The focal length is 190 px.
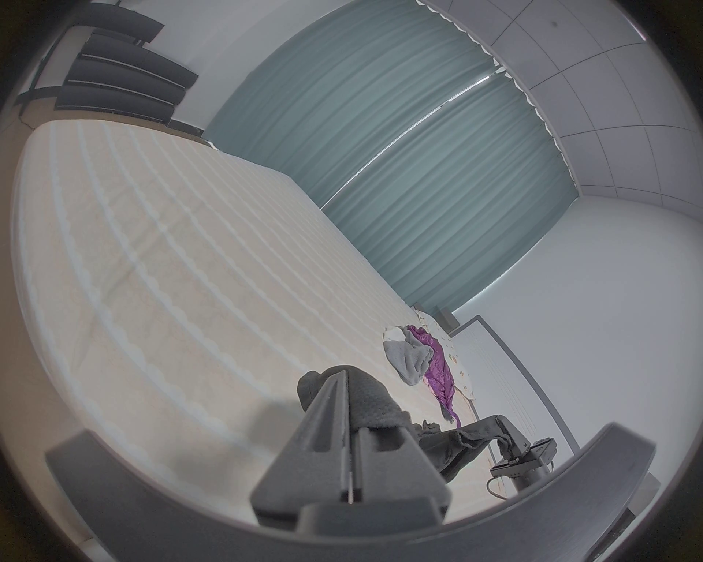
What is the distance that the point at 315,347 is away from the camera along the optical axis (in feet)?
1.192

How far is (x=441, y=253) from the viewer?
66.76 inches

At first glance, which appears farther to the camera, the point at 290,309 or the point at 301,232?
the point at 301,232

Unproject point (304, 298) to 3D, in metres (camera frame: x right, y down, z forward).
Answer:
(-0.111, 0.041, 0.445)

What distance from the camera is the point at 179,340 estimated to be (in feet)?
0.553

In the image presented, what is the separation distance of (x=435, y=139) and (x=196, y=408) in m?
2.019

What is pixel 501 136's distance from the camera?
1.207m

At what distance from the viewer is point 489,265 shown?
1.692 meters

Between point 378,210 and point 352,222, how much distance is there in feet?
0.823

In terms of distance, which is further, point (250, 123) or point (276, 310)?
point (250, 123)

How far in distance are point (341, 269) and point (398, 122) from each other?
4.853 feet

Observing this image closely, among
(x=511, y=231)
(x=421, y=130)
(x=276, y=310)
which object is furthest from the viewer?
(x=511, y=231)

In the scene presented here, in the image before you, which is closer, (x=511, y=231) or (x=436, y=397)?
(x=436, y=397)

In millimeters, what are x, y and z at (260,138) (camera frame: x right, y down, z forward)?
(-861, -1368, 1441)

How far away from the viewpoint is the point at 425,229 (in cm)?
163.2

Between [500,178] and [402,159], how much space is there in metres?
0.973

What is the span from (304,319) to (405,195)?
1.530m

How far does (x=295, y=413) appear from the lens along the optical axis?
0.759ft

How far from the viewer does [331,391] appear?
0.257ft

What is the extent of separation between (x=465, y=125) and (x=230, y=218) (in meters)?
1.996

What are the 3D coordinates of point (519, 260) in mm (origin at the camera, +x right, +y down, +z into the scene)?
(1796, -224, 1603)

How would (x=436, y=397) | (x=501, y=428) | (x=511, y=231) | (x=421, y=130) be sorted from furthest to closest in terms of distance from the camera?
1. (x=511, y=231)
2. (x=421, y=130)
3. (x=436, y=397)
4. (x=501, y=428)

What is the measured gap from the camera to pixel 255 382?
217mm
